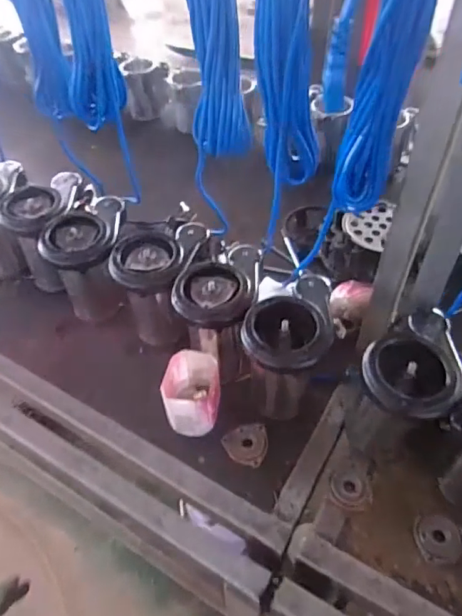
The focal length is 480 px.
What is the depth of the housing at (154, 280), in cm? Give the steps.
Opposite edges: (157, 228), (157, 348)
Physical span ≈ 20.5 cm
Apparent span = 348 − 228 = 120 px
Distance = focal length × physical span ÷ apparent span = 480 × 20.5 ÷ 120 = 82.0 cm
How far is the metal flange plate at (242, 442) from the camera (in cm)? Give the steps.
Opposite edges: (221, 443), (268, 443)
Physical span ≈ 7.2 cm
Apparent span = 268 − 221 = 47 px
Distance = focal length × physical span ÷ apparent span = 480 × 7.2 ÷ 47 = 73.5 cm
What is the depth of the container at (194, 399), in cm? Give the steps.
Opposite edges: (190, 350), (190, 437)
Physical span ≈ 13.3 cm
Apparent span = 437 − 350 = 87 px
Distance = focal length × physical span ÷ apparent span = 480 × 13.3 ÷ 87 = 73.4 cm
